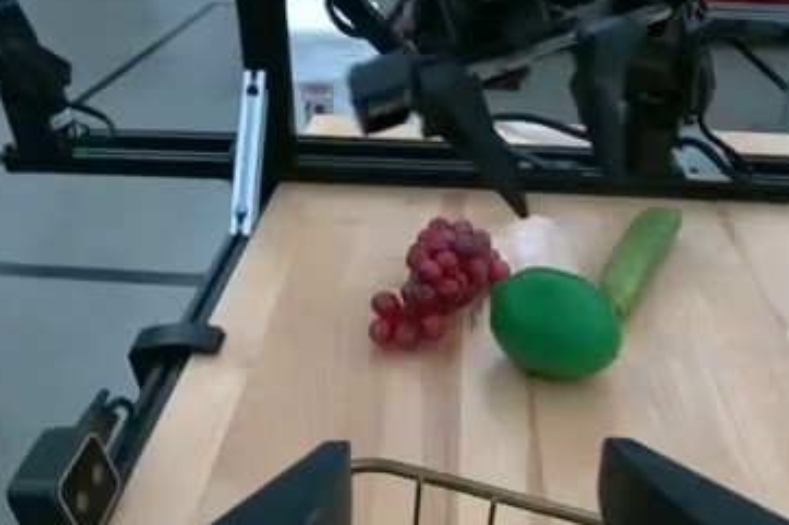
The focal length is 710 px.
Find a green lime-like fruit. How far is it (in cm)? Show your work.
Position in the image: (556, 327)
Opposite edges: (491, 323), (617, 323)
Size in the image = 617 - 491 = 126 px
True size ≈ 7.8 cm
Depth = focal length × true size / size in the image = 710 × 7.8 / 126 = 44.0 cm
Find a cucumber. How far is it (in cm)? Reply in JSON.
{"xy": [644, 247], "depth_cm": 54.2}
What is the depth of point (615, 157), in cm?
36.5
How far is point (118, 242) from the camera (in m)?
2.231
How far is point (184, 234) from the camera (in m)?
2.273
